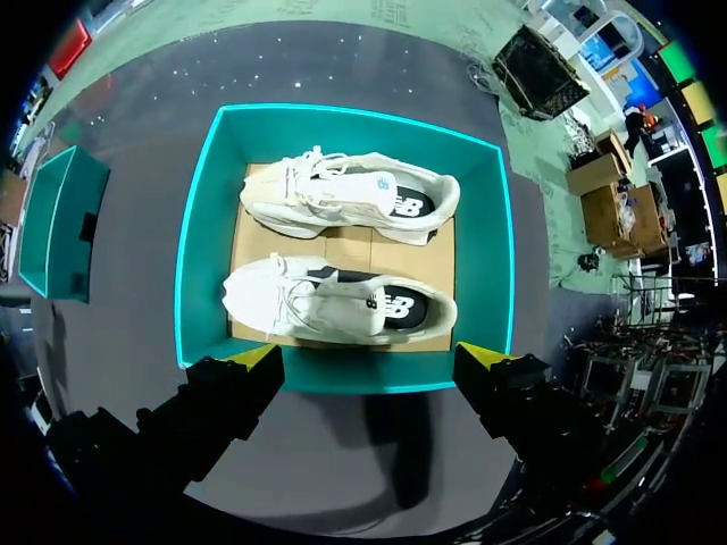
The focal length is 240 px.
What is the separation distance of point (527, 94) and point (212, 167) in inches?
94.90

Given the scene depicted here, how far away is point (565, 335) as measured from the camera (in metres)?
1.366

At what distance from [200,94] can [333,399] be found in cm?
66.0

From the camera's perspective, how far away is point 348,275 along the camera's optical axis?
27.4cm

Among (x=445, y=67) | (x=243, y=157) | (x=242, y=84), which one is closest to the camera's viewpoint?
(x=243, y=157)

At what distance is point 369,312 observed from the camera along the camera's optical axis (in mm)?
255

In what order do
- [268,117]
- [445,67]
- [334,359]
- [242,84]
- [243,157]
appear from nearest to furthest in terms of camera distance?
[268,117] < [334,359] < [243,157] < [242,84] < [445,67]

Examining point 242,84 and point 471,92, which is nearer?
point 242,84

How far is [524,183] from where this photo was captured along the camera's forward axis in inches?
17.94

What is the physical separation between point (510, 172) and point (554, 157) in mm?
1928

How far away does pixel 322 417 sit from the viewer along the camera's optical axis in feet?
1.058

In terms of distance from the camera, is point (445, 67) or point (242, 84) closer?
point (242, 84)

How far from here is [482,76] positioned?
4.968 ft

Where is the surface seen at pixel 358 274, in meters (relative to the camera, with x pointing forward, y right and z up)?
(0.276, -0.012, -0.015)

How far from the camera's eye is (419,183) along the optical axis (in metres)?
0.314

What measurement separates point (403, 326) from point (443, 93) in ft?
5.799

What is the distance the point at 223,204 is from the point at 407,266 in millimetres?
279

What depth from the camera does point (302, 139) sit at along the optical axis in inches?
11.17

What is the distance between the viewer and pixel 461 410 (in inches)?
14.45

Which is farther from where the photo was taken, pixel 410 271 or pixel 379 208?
pixel 410 271

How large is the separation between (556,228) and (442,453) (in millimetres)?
1814

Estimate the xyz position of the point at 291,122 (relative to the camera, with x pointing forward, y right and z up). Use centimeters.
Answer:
(24.7, -9.4, 16.9)

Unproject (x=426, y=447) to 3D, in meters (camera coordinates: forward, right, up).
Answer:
(0.346, 0.110, -0.354)
